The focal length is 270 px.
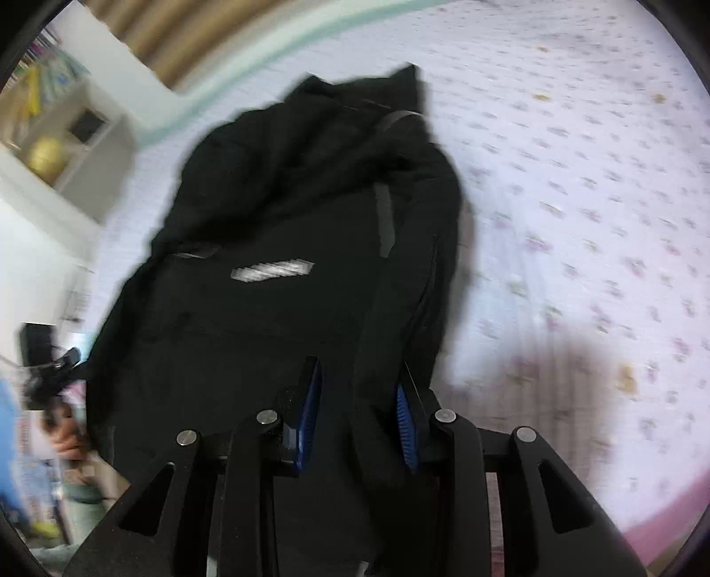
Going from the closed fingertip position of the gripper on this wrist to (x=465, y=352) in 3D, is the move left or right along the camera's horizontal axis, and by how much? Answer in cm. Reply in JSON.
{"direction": "right", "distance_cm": 6.0}

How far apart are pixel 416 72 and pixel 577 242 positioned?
0.326m

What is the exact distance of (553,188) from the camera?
150 mm

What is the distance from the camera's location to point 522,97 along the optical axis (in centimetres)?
19.4

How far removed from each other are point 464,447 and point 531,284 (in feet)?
0.383

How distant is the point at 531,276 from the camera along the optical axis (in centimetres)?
13.9

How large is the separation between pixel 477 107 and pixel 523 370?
0.839 feet

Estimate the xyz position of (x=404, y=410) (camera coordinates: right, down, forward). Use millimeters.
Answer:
(18, 40, 86)

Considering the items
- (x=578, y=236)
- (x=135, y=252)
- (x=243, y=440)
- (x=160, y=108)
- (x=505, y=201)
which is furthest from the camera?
(x=160, y=108)

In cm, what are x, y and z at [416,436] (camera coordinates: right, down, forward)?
(1.9, 4.3, 7.2)

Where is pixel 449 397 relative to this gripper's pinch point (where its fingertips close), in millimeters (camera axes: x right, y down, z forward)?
(50, 20, 3)

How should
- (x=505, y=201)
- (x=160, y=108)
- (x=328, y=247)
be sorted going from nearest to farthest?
(x=505, y=201) < (x=328, y=247) < (x=160, y=108)

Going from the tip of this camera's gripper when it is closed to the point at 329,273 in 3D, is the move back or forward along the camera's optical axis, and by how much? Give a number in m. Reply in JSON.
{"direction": "forward", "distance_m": 0.079}

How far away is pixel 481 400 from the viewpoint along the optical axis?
0.124 meters

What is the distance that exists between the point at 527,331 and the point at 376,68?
1.585ft

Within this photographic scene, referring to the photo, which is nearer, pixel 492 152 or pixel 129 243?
pixel 492 152

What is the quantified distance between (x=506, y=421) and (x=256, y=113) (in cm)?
41.6

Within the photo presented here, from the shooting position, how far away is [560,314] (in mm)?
122

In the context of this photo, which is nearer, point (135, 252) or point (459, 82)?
point (459, 82)

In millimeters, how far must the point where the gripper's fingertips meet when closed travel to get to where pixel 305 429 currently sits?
56

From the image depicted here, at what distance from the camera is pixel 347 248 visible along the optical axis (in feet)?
0.691

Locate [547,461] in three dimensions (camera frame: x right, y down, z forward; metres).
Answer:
(0.054, 0.047, 0.050)

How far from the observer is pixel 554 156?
15.8 centimetres

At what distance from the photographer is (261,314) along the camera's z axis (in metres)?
0.218

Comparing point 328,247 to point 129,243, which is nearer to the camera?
point 328,247

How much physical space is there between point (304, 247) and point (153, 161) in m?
1.154

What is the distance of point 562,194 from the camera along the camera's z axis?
0.145 m
